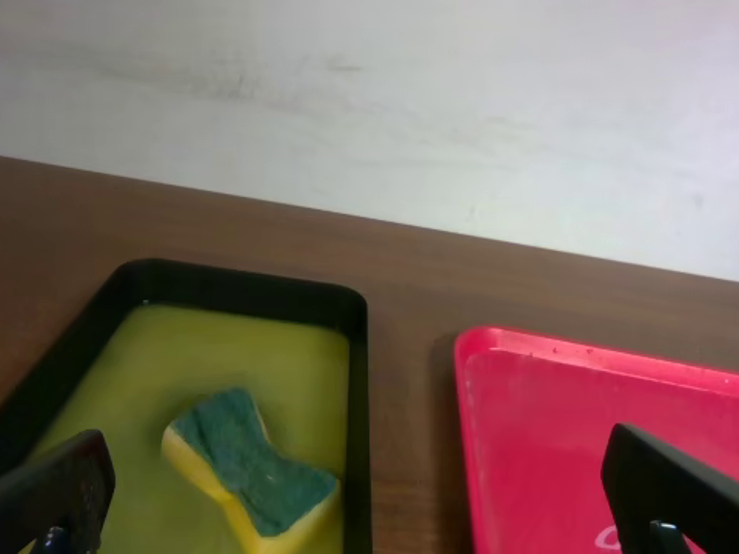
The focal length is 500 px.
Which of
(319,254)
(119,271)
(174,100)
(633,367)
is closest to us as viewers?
(119,271)

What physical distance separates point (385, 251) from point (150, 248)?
0.794 feet

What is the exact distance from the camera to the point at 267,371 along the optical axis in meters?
0.35

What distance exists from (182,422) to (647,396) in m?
0.36

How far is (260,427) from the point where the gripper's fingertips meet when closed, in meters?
0.20

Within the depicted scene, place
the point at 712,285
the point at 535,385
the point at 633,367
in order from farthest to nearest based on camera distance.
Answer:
the point at 712,285, the point at 633,367, the point at 535,385

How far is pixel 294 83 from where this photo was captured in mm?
558

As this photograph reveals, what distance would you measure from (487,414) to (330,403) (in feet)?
0.37

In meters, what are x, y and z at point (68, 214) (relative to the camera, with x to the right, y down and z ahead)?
(-0.308, -0.064, 0.504)

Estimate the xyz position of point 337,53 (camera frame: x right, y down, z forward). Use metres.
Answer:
(-0.034, -0.244, 0.542)

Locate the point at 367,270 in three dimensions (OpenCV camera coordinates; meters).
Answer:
(-0.002, -0.007, 0.513)

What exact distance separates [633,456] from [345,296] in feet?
1.02

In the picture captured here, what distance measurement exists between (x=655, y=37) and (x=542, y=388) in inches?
15.88

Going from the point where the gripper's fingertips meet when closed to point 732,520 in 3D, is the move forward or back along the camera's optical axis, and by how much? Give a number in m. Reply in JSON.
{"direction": "back", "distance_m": 0.031}

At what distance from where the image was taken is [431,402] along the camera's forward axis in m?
0.36

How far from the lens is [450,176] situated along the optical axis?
60.5 centimetres

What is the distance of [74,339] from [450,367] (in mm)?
267

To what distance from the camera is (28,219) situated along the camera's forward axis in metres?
0.48

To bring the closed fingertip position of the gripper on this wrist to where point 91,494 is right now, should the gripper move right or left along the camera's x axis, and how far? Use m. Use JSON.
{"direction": "left", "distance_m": 0.047}

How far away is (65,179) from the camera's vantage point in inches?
22.63

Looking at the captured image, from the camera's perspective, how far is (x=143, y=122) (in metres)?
0.58

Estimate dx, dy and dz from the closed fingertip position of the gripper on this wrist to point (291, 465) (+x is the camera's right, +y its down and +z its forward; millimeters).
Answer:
(-38, 64, 163)

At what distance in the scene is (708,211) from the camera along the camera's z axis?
0.62 m

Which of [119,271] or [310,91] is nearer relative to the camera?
[119,271]

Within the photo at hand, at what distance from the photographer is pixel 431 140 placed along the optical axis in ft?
1.92

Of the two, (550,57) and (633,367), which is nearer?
(633,367)

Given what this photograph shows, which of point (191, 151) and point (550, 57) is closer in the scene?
point (550, 57)
